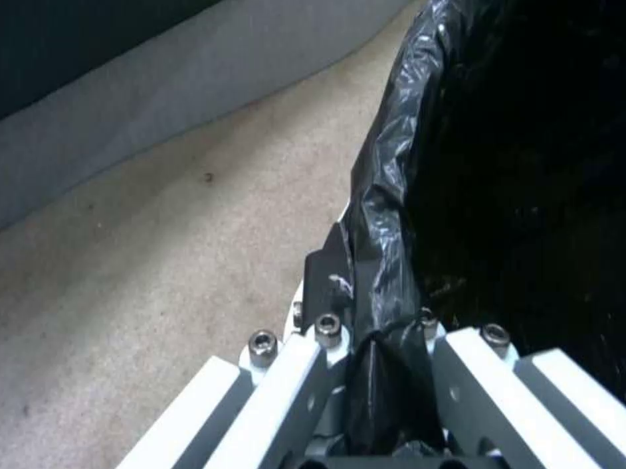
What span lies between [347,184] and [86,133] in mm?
429

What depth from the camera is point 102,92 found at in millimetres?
500

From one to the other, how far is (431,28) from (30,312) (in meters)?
0.58

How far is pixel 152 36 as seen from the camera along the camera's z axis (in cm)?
44.9

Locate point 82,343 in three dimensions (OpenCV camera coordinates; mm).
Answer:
(-309, 110, 430)

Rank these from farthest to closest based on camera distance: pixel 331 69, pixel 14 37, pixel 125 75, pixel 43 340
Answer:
pixel 331 69, pixel 125 75, pixel 43 340, pixel 14 37

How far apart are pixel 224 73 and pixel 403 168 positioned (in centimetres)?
55.1

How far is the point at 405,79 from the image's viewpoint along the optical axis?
12.0 cm

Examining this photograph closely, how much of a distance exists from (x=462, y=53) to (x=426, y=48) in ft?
0.07

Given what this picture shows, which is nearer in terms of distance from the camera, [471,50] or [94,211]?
[471,50]

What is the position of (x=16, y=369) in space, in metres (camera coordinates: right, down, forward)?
(-0.387, 0.133, 0.418)

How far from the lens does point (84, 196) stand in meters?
0.55

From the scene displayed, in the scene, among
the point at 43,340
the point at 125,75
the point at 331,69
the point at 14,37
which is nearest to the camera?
the point at 14,37

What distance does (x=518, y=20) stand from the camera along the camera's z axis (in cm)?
13.8

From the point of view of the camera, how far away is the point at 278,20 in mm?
580

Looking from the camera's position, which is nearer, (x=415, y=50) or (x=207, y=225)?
(x=415, y=50)

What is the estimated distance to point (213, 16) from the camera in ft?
1.69

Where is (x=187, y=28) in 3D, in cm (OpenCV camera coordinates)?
(-19.7, -24.4, 50.8)

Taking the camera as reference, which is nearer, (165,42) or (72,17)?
(72,17)

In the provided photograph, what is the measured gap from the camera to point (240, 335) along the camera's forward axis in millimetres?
430

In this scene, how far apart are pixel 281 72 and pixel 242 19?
121mm

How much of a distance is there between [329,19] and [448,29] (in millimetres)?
583

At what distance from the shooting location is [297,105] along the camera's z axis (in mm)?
643
